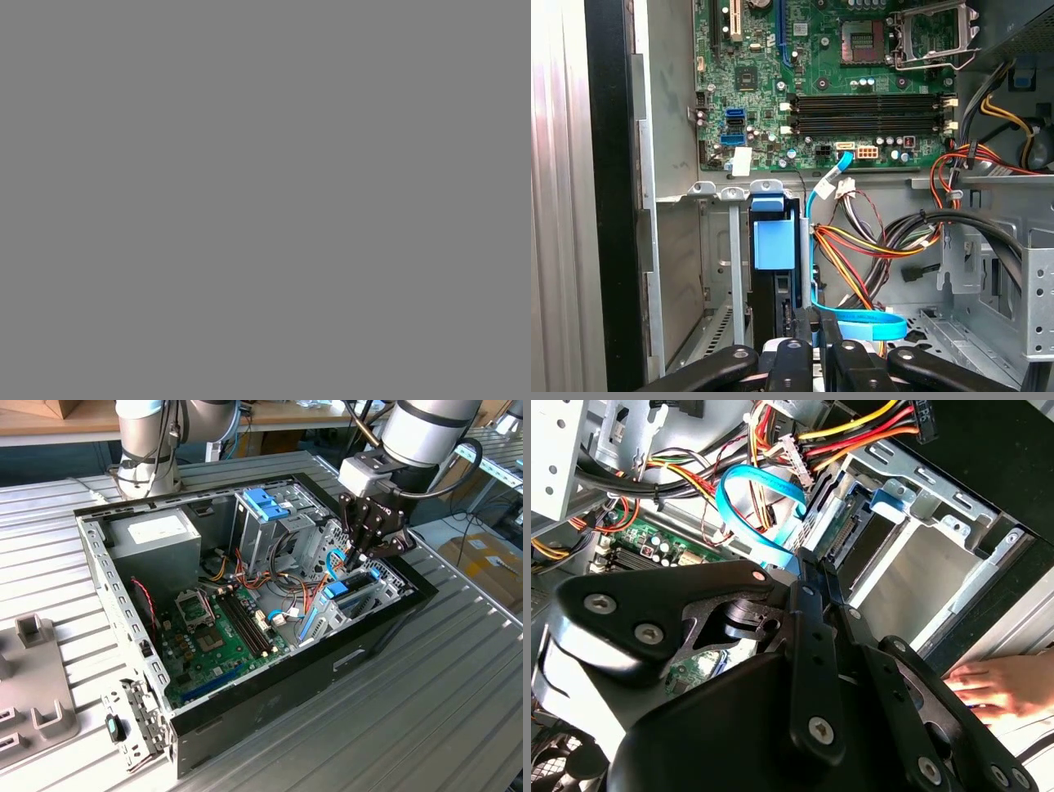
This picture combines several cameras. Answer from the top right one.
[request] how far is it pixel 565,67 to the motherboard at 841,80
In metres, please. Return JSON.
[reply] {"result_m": 0.28}
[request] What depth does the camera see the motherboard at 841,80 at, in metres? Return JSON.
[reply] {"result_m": 0.31}
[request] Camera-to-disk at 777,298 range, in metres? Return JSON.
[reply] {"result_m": 0.18}
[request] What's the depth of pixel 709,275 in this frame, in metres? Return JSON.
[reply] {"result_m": 0.33}
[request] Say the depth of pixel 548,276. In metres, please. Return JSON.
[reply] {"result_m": 0.34}
